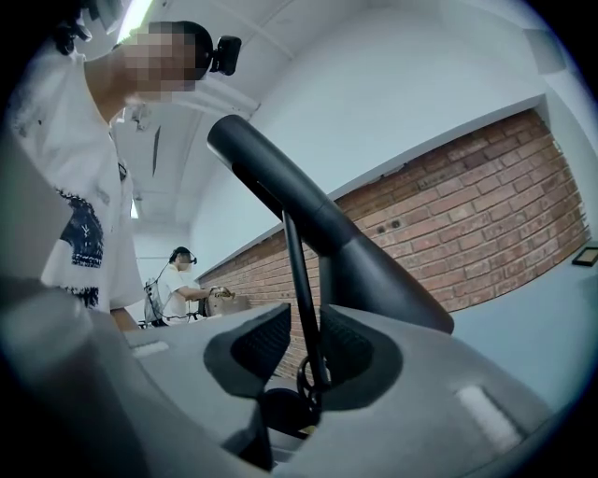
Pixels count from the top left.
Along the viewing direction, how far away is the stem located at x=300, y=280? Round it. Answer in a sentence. In this image, the depth of the stem located at x=300, y=280 is roughly 4 inches.
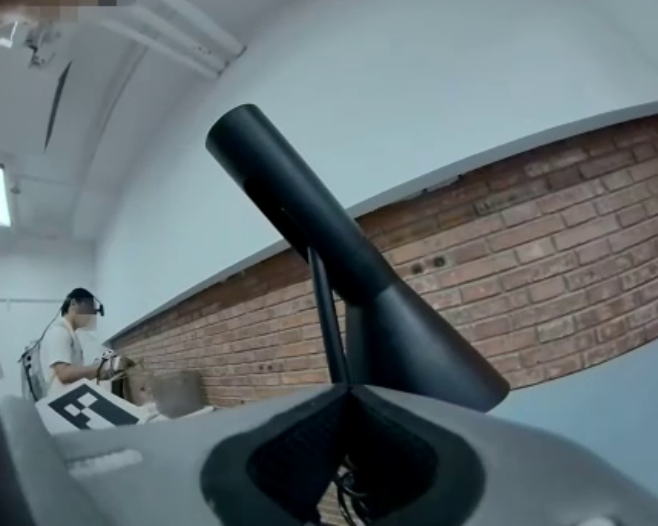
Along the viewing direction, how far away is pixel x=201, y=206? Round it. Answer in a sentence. In this image, the depth of pixel x=201, y=206 is roughly 43 inches.
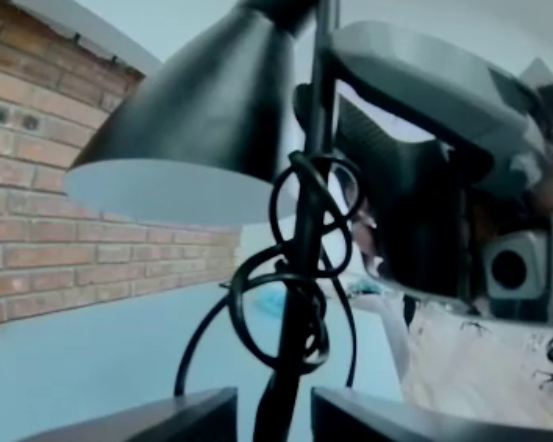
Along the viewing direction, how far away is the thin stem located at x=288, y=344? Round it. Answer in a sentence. In this image, the depth of the thin stem located at x=288, y=344 is roughly 4 inches.
